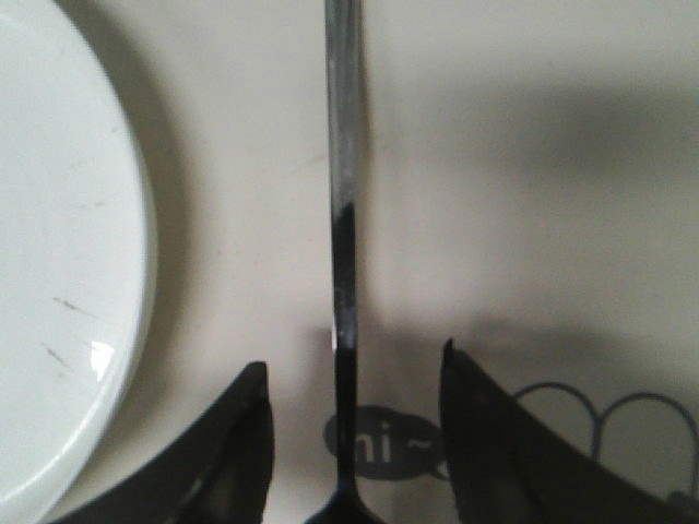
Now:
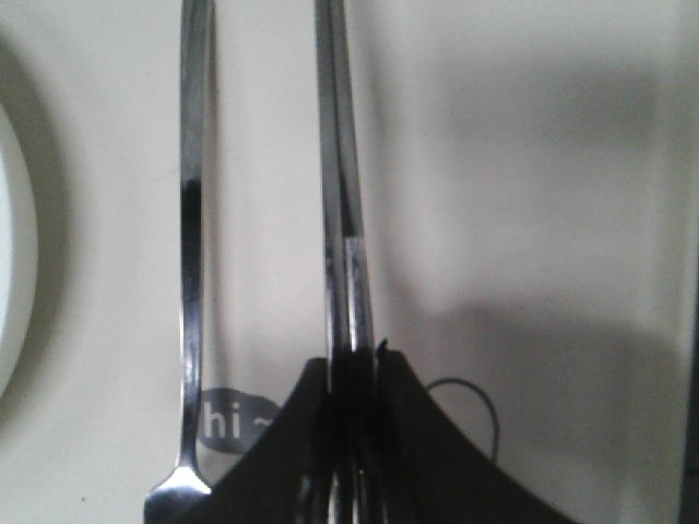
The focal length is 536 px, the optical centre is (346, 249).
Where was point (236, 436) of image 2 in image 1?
[387, 460]
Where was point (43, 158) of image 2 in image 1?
[157, 152]
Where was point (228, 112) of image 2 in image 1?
[373, 98]
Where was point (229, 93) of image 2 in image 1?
[374, 77]
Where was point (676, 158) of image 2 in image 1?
out of view
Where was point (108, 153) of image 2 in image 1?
[234, 145]
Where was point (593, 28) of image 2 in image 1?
out of view
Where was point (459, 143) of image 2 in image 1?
[646, 128]
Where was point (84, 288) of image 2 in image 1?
[207, 295]
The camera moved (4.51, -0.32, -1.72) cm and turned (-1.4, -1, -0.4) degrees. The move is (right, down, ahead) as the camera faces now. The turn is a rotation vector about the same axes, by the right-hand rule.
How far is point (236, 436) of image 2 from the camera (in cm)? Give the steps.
In image 1: (387, 460)
Lens distortion: small
With the camera's turn undone = (387, 460) rotated by (1.4, 1, 0.4) degrees = (395, 446)
Shift in x = 395 - 236 = 159 px
Pixels from centre = 395 - 346 = 49 px
Depth = (focal length * move right - pixels from centre * move ahead) / shift = (536 * 4.51 - 49 * (-1.72)) / 159 = (2417.36 - (-84.28)) / 159 = 2501.64 / 159 = 15.7 cm
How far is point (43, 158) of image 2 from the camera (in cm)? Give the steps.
In image 1: (157, 152)
Lens distortion: small
With the camera's turn undone = (157, 152) rotated by (1.4, 1, 0.4) degrees = (167, 138)
Shift in x = 167 - 43 = 124 px
Pixels from centre = 167 - 346 = -179 px
Depth = (focal length * move right - pixels from centre * move ahead) / shift = (536 * 4.51 - (-179) * (-1.72)) / 124 = (2417.36 - 307.88) / 124 = 2109.48 / 124 = 17.0 cm
